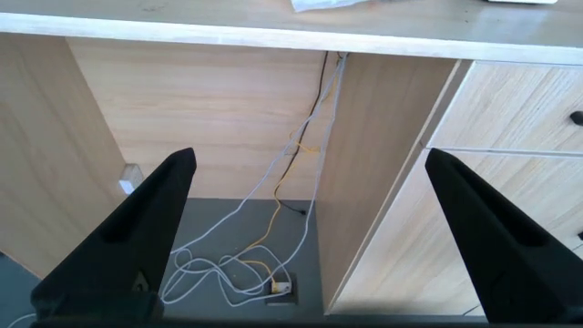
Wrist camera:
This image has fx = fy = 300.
How far away from the viewer does the spot at pixel (293,149) sit?
42.6 inches.

Determine whether the spot at pixel (558,56) or the spot at pixel (148,106) is closer to the camera.
Looks like the spot at pixel (558,56).

Could you check which is nearer to the camera, the spot at pixel (321,261) or the spot at pixel (255,66)?
The spot at pixel (255,66) is nearer.

At what distance from the camera does the spot at pixel (457,298) appear?
33.4 inches.

Please report the distance between the lens and the spot at pixel (209,101).
The camera is 36.9 inches from the spot at pixel (209,101).

What is the distance between the spot at pixel (255,66) and the spot at pixel (457,298), measured point to point?
My estimate is 33.1 inches.

